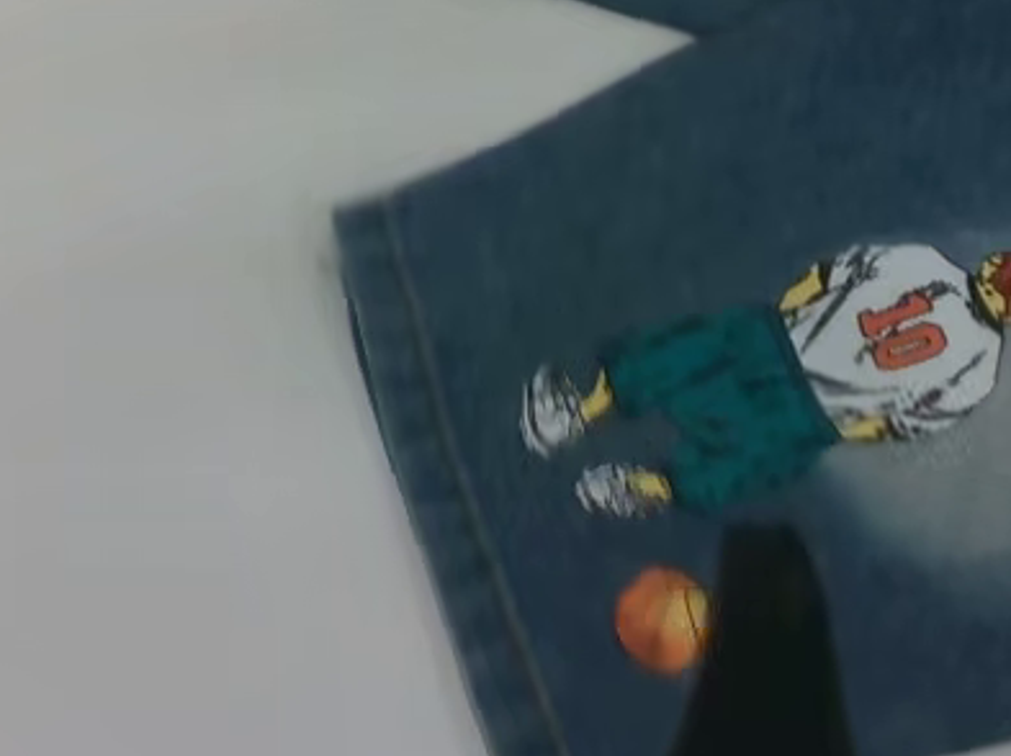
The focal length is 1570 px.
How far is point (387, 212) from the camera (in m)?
0.46
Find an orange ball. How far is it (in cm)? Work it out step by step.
Position in the image: (657, 610)
Edges: (632, 653), (699, 586)
Apparent span = sqrt((699 - 632)^2 + (653 - 586)^2) = 95 px
Physical span ≈ 2.5 cm
Depth = focal length * physical span / apparent span = 1570 * 2.5 / 95 = 41.3 cm
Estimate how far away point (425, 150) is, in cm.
48.0
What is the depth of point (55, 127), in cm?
48.0
